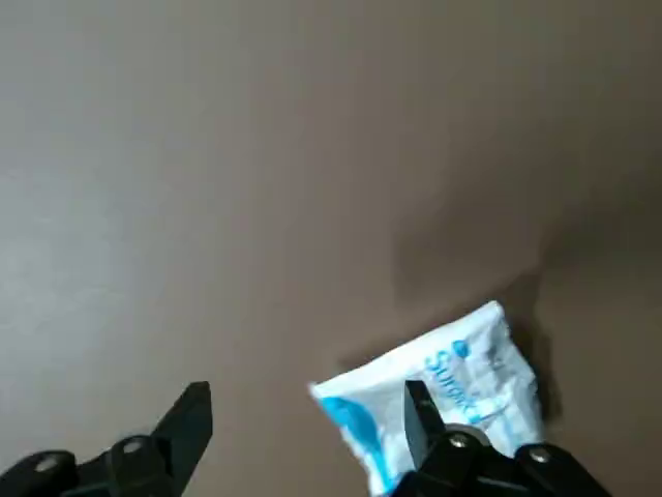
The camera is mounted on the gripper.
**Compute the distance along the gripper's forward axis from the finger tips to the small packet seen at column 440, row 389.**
~47mm.

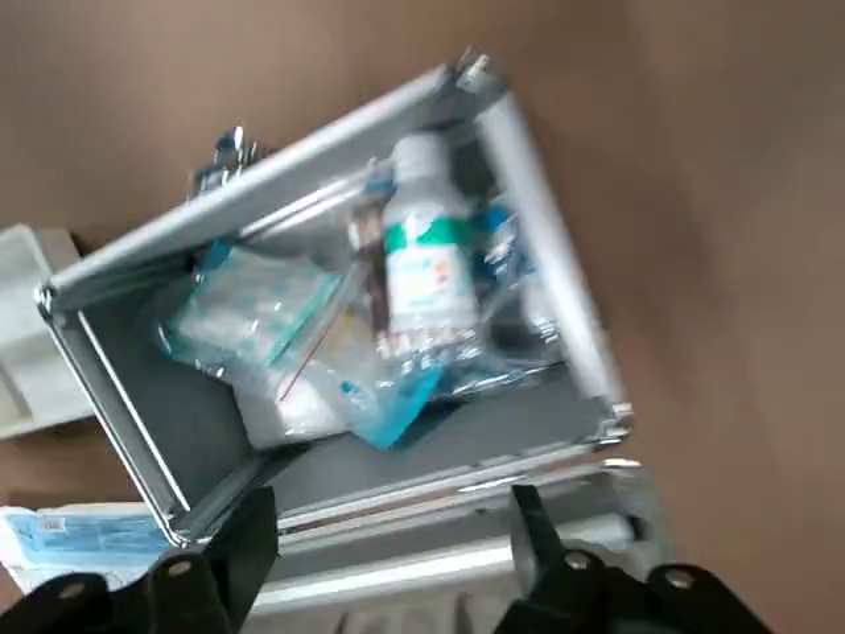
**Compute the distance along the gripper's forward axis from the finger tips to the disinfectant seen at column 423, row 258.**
~99mm.

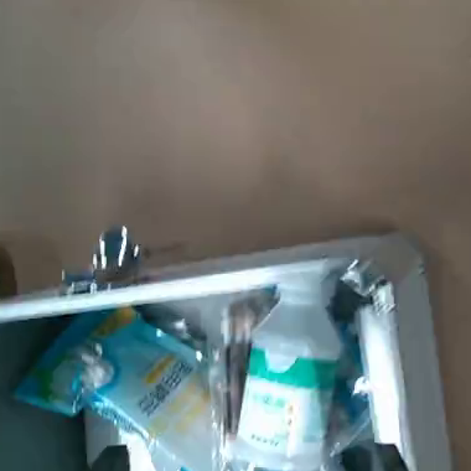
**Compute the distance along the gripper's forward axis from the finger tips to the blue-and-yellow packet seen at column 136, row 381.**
~133mm.

